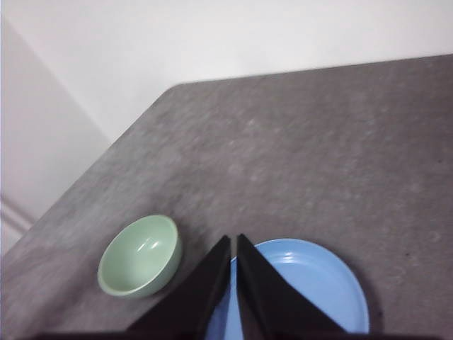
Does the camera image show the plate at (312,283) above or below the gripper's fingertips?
below
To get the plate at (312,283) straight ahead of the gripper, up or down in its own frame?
down
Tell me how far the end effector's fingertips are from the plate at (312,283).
about 317 mm
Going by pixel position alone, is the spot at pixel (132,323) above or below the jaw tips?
below
